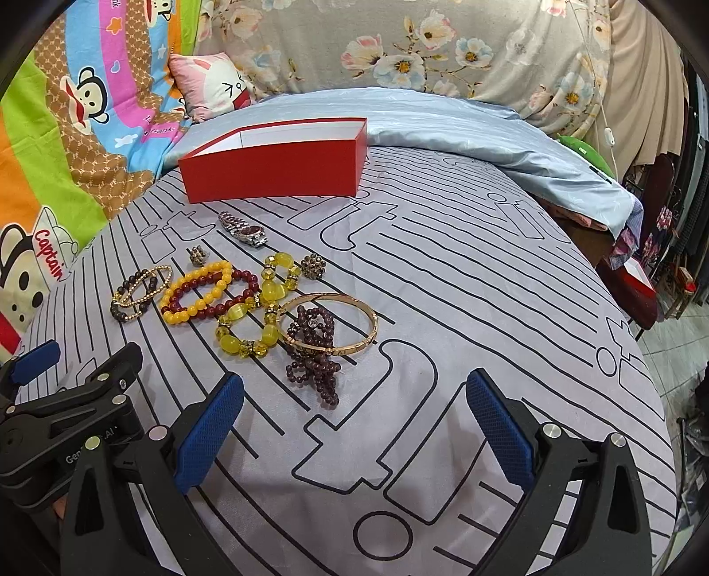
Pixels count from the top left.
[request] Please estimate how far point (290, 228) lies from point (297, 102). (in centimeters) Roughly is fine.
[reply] It comes to 89 cm.
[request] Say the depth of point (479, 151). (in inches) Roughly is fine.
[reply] That's 17 in.
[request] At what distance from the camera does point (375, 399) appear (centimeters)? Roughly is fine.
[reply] 13 cm from the camera.
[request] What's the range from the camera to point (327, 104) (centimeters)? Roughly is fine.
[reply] Looks like 72 cm.
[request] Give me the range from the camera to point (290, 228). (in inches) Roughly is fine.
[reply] 10 in.
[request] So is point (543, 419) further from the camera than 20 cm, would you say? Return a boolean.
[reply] false
